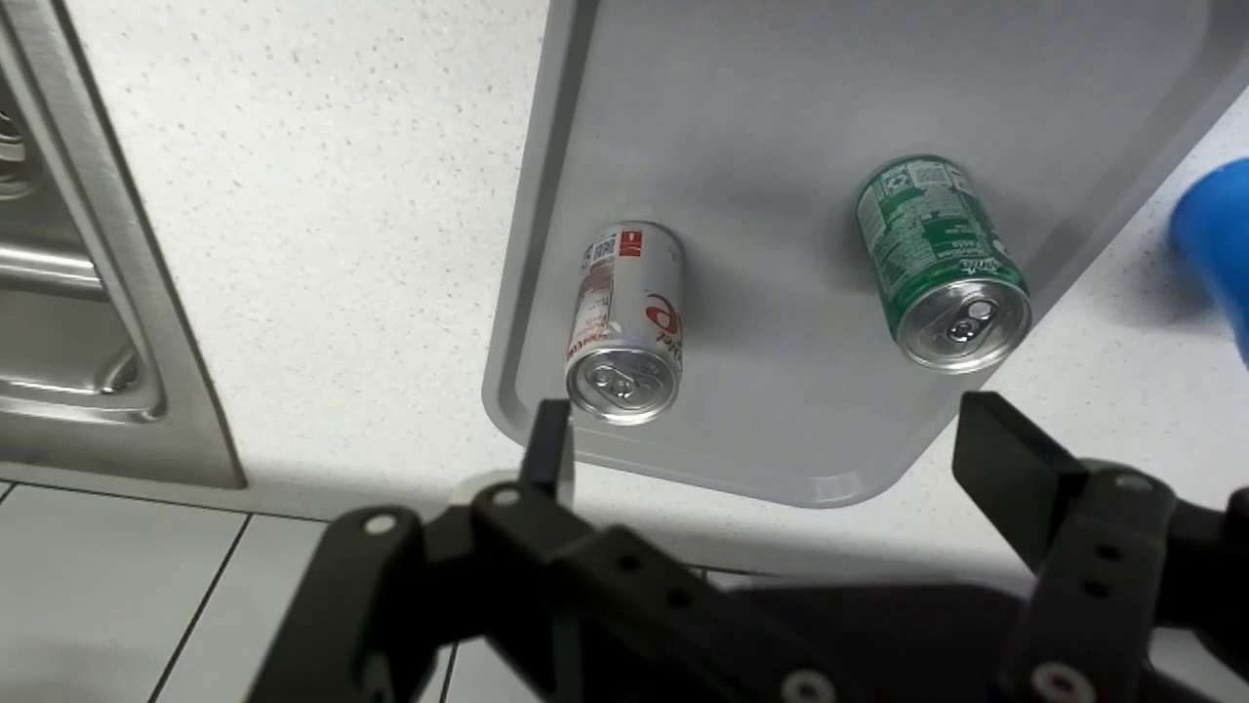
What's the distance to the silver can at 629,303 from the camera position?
337 mm
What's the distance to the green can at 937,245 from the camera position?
304 mm
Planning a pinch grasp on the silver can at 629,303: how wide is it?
52 mm
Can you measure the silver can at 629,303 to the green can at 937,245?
137 mm
